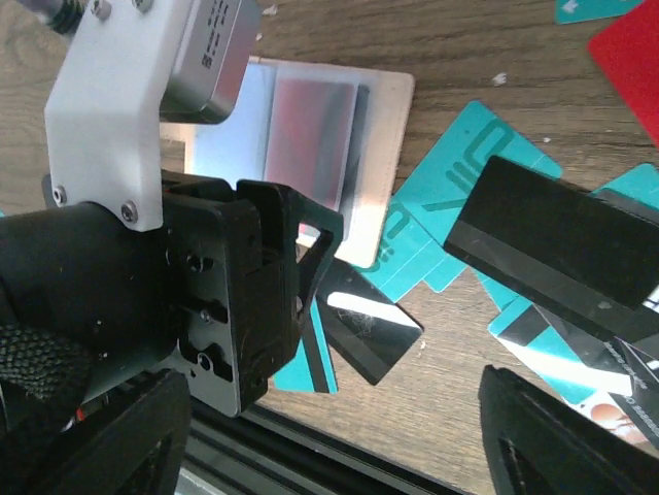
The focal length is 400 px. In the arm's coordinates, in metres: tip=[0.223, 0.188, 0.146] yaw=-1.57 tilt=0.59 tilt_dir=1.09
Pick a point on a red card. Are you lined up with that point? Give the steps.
Red card: at (625, 48)
Going straight down, the gripper lands at: (467, 275)
Gap right in the picture ≈ 0.057 m
Gap up in the picture ≈ 0.101 m
Picture right, in the arm's axes = (cos(yaw), sin(yaw)) = (cos(-1.57), sin(-1.57)) = (0.001, -1.000)
Picture up, in the arm's axes = (-sin(yaw), cos(yaw)) = (1.000, 0.001)
Move = gap right × picture right + gap up × picture up = 0.057 × (0.001, -1.000) + 0.101 × (1.000, 0.001) = (0.101, -0.057) m
Target = tip + move = (0.223, 0.188) + (0.101, -0.057) = (0.324, 0.131) m
Length of the move = √(0.101² + (-0.057)²) = 0.116 m
Lined up (within 0.02 m)? 0.116 ≥ 0.02, so no
